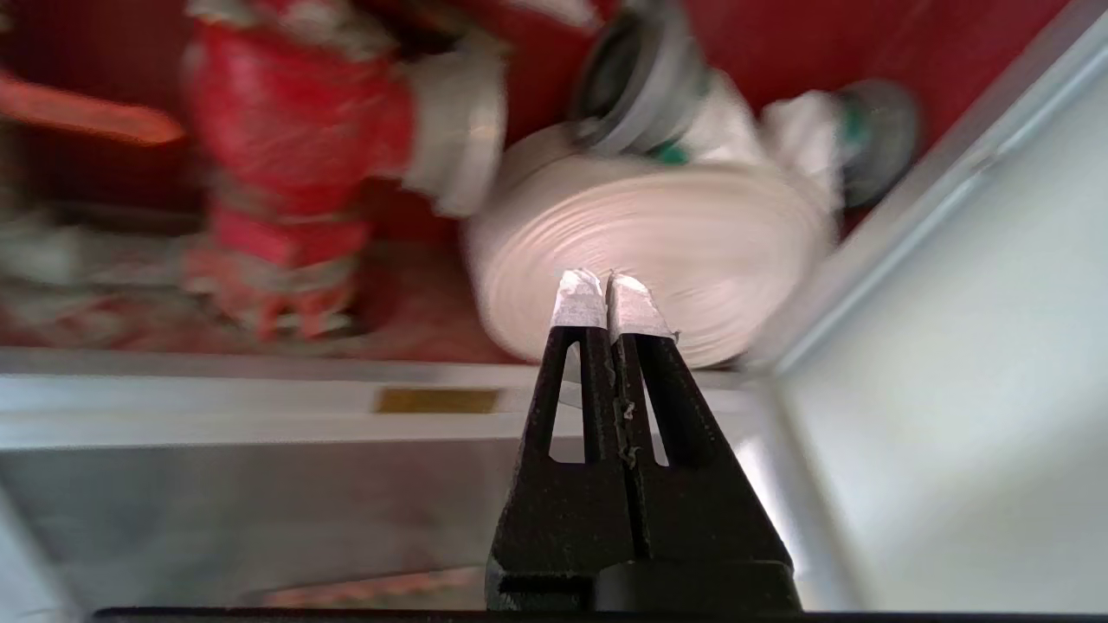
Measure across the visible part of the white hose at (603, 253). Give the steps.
Real span ≈ 27.8 cm
Edges: (466, 229), (793, 288)
Apparent span = √((793 − 466)² + (288 − 229)²) = 332 px
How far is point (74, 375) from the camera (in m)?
0.322
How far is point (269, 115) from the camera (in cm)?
28.0
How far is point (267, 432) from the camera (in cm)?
40.0
